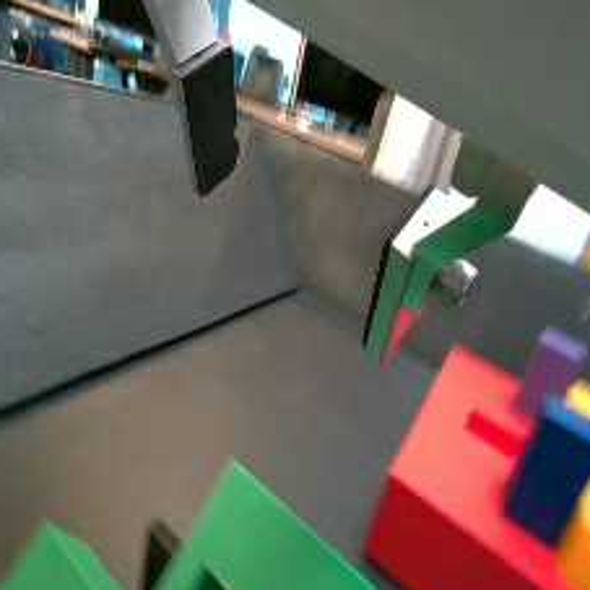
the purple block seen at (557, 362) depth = 33.1 cm.
